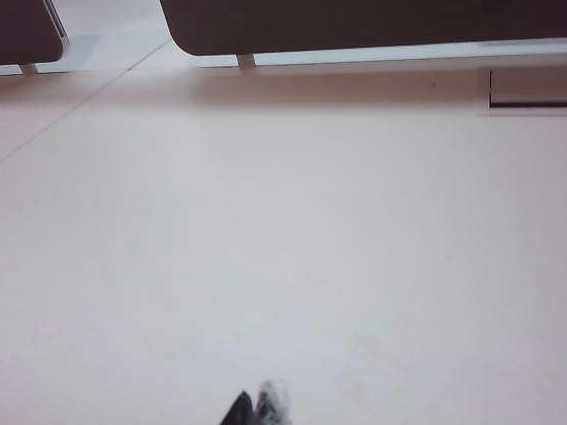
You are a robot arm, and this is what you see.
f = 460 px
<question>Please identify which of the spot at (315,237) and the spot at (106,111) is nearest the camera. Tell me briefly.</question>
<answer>The spot at (315,237), I think.</answer>
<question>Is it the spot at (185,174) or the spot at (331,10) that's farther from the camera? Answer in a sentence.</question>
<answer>The more distant is the spot at (331,10).</answer>
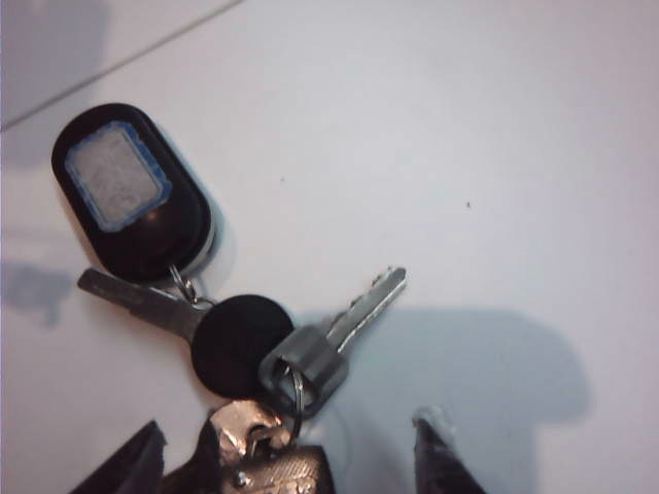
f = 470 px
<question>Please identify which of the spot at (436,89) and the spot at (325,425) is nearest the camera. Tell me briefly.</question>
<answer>The spot at (325,425), I think.</answer>
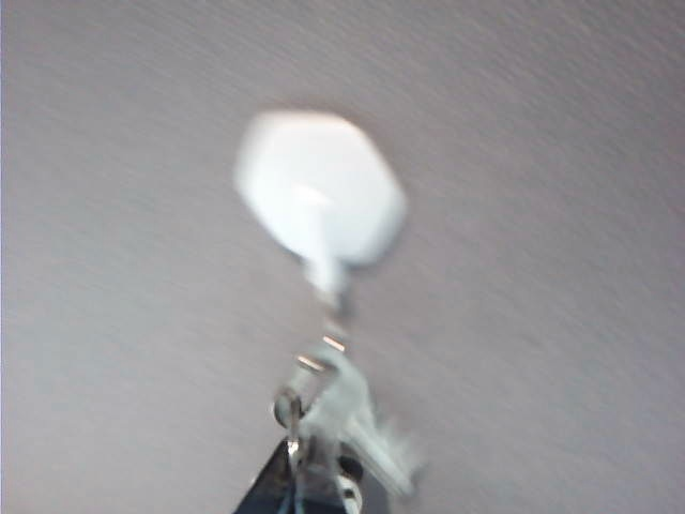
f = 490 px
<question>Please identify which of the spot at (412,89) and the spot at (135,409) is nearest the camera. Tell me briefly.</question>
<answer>The spot at (412,89), I think.</answer>
